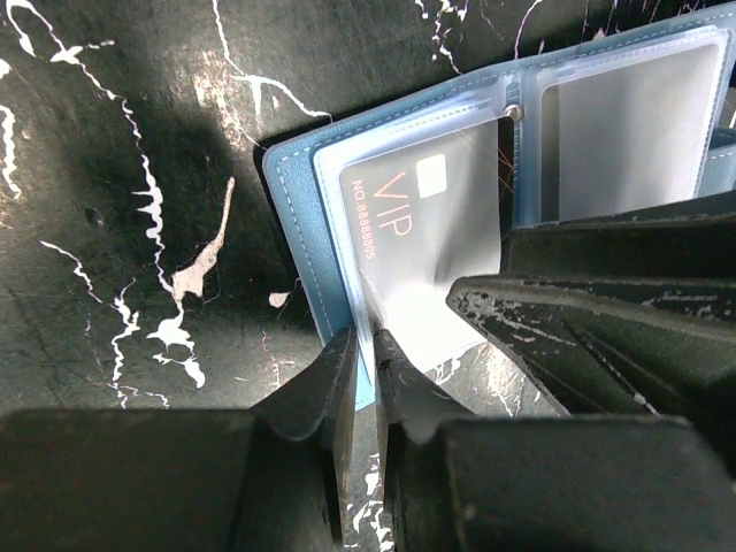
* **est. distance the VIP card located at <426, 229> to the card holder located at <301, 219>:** 1.5 in
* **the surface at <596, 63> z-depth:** 5.2 in
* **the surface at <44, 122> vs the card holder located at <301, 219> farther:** The card holder located at <301, 219>
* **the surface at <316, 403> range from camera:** 3.3 in
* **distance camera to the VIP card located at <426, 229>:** 5.4 in
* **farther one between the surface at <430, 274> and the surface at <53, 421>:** The surface at <430, 274>
